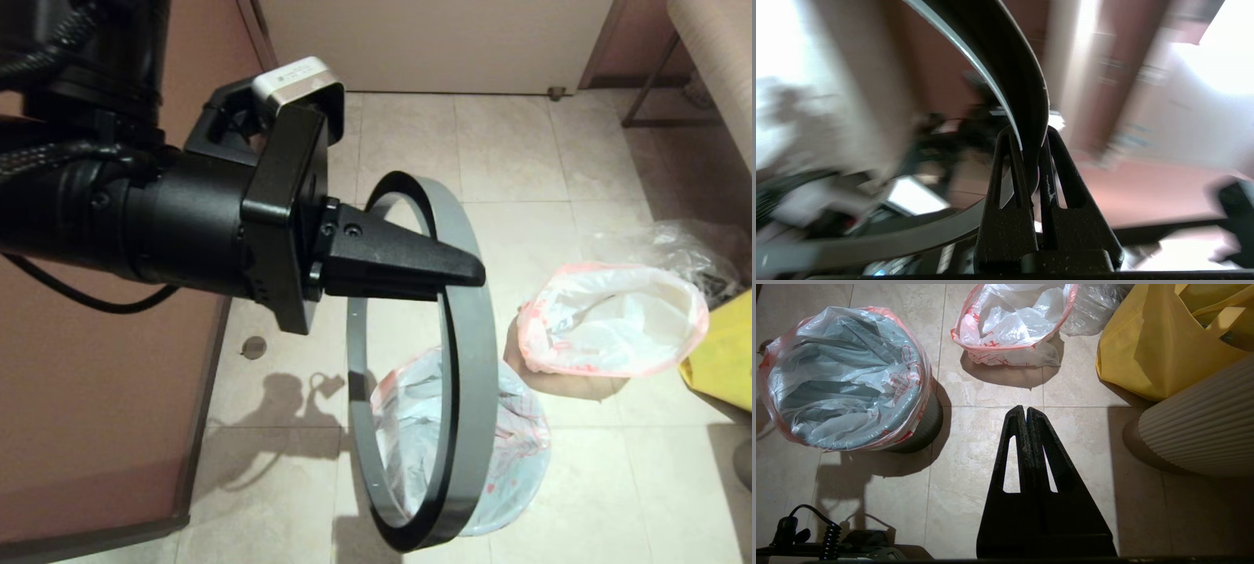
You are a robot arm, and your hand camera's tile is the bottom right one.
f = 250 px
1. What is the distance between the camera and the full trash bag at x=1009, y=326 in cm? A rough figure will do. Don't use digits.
fifty-five centimetres
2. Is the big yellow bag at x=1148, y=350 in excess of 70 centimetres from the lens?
no
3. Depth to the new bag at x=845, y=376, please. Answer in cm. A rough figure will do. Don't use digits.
fifty-five centimetres
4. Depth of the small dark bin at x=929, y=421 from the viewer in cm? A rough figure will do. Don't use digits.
sixty centimetres
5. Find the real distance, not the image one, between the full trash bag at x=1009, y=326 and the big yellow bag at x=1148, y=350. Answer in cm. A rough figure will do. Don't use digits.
thirty-two centimetres
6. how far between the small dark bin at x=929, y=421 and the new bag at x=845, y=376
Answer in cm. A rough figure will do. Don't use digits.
twenty centimetres
